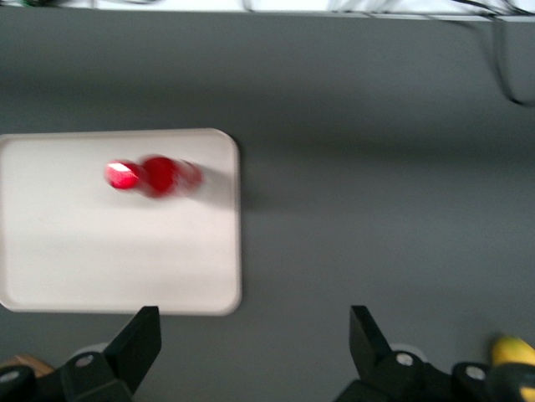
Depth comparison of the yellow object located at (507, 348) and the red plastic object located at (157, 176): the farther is the yellow object.
